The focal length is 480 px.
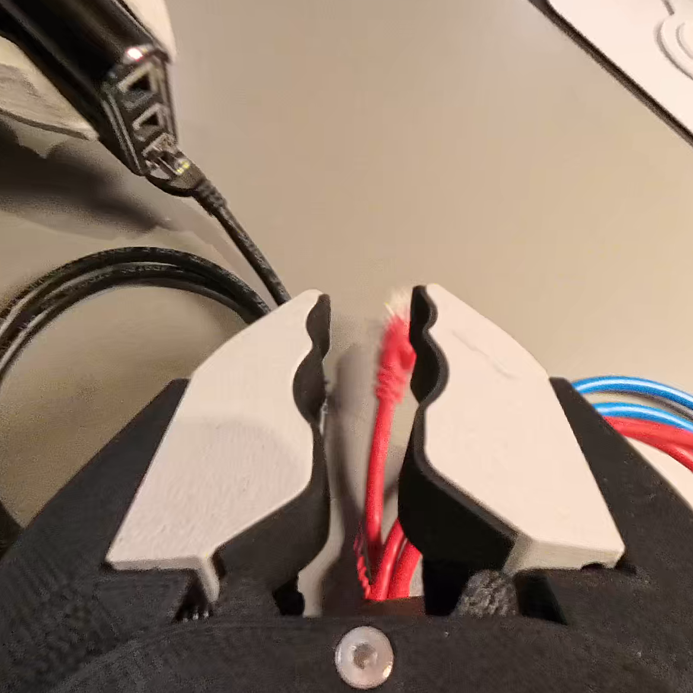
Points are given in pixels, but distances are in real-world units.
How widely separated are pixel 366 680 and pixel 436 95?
28.5 cm

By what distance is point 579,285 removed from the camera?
22.5cm

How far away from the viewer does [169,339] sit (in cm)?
18.8

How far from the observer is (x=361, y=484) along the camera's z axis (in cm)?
17.5

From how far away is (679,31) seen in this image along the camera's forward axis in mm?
317

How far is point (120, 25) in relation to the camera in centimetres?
12.0

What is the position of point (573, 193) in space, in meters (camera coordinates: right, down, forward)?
(0.125, -0.084, 0.250)

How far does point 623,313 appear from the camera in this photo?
22.2 centimetres

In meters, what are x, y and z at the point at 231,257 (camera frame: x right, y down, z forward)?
(-0.048, -0.039, 0.206)

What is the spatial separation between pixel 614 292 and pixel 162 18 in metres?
0.217

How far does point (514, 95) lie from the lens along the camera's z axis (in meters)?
0.277

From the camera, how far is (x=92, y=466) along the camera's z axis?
80 millimetres

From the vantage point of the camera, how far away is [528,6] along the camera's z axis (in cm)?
31.9

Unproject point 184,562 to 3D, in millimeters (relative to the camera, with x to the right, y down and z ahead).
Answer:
(-21, 28, 66)
